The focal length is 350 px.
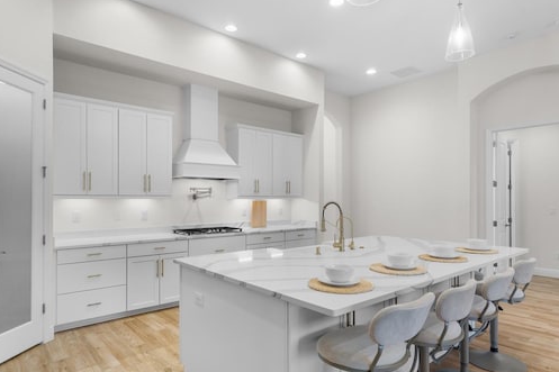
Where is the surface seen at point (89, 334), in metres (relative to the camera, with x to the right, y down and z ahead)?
(-1.83, 1.43, 3.32)

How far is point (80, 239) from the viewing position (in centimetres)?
376

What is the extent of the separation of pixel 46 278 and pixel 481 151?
5893mm

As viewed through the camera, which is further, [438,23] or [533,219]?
[533,219]

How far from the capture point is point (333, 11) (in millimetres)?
3995

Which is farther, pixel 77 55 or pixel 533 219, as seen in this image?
pixel 533 219

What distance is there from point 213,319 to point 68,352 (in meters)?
1.69

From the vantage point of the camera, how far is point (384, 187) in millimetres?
6527

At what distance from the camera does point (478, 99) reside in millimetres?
5371

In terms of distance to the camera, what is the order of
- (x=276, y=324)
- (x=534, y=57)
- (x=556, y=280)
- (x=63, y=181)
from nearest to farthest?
1. (x=276, y=324)
2. (x=63, y=181)
3. (x=534, y=57)
4. (x=556, y=280)

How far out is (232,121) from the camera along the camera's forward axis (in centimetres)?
543

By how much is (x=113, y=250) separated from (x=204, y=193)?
1.56 m

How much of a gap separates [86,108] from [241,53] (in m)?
2.03

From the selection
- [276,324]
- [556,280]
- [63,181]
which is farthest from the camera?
[556,280]

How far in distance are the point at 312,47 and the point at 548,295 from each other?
462 cm

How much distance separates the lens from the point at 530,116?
500 centimetres

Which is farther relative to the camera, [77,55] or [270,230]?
[270,230]

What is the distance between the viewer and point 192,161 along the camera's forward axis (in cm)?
447

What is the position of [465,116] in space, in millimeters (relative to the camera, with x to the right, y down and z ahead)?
(2780, -1040, 5402)

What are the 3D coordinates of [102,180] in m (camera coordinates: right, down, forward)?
(-1.95, -0.06, 3.87)

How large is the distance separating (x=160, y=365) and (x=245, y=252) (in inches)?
43.5

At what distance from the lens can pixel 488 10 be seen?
4.00m

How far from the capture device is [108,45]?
357 cm
